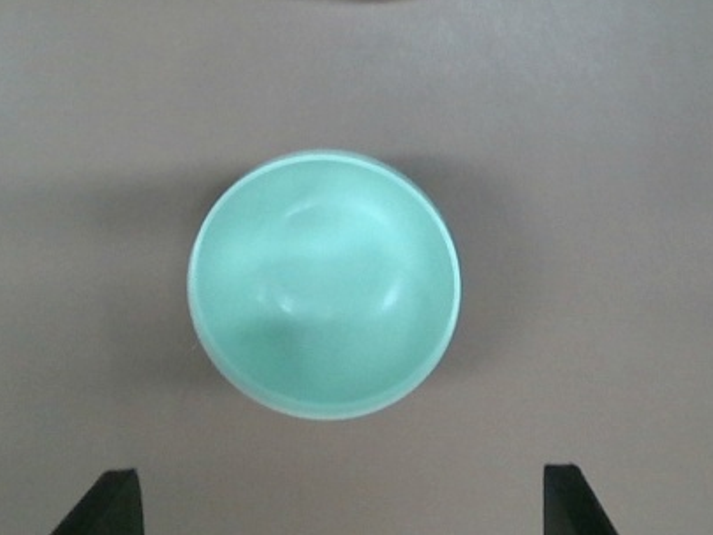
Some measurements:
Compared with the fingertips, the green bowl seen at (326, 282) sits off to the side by 2.1 centimeters to the left.
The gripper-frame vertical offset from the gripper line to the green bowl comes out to 0.8 centimeters up.
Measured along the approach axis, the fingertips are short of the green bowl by 21.0 centimeters.
